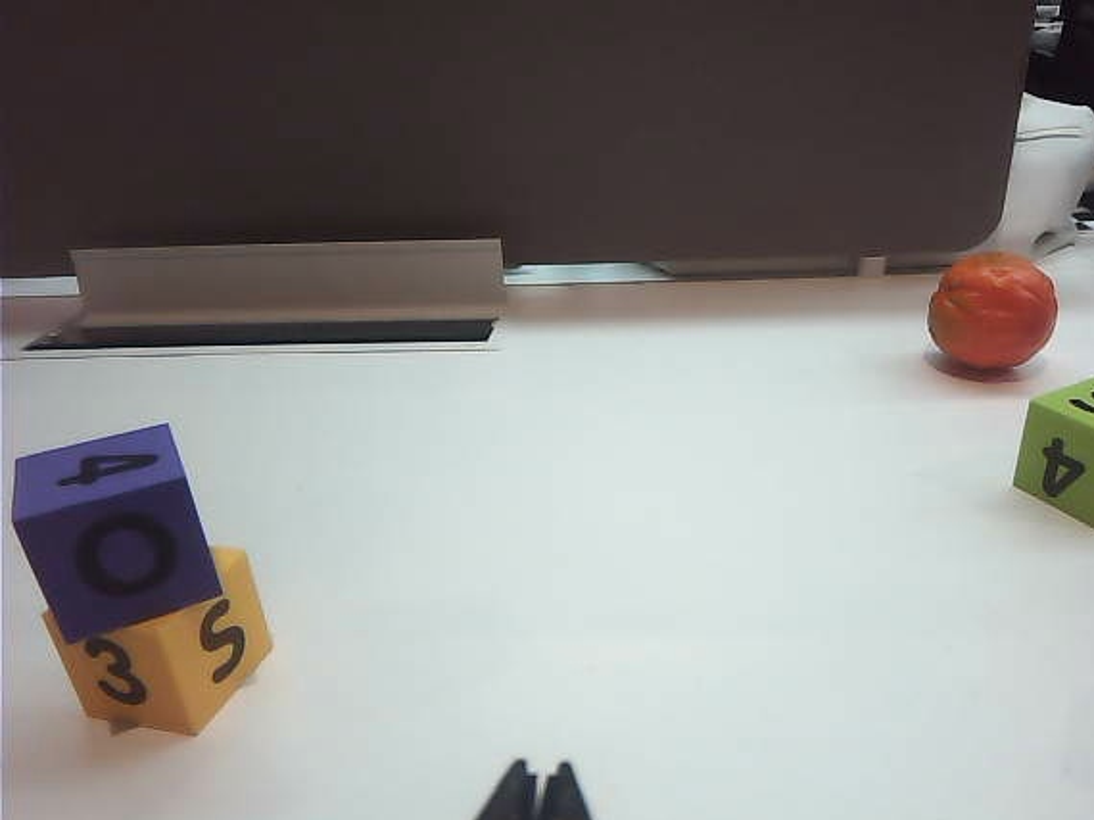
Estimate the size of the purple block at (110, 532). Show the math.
Real span ≈ 6.6 cm
Endpoints: (82, 444), (138, 620)
Span in the image = √((138 - 82)² + (620 - 444)²) = 185 px
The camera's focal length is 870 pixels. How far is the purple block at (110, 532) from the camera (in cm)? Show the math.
Distance = focal length · real span / span in the image = 870 · 6.6 / 185 = 31.0 cm
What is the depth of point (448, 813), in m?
0.29
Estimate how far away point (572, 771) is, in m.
0.30
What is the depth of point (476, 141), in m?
0.72
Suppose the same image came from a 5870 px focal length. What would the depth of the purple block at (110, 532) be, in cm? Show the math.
Distance = focal length · real span / span in the image = 5870 · 6.6 / 185 = 209.4 cm
